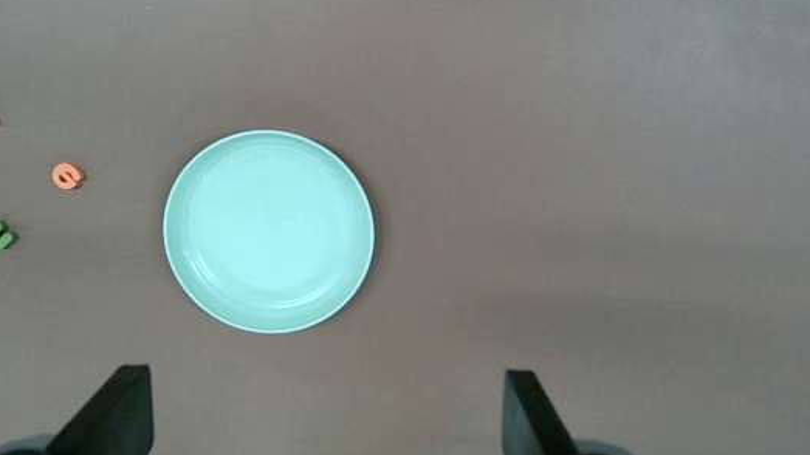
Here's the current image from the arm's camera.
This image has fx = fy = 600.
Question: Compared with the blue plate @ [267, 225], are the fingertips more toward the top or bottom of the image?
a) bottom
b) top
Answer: a)

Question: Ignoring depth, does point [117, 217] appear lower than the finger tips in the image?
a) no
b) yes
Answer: a)

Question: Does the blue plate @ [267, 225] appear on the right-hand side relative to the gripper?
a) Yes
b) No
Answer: b)

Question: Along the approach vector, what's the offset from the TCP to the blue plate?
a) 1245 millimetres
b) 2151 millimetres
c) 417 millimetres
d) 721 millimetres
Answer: c)

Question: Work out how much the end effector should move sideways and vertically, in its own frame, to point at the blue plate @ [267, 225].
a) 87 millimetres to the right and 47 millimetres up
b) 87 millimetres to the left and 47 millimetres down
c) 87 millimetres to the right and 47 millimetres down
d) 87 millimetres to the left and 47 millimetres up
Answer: b)

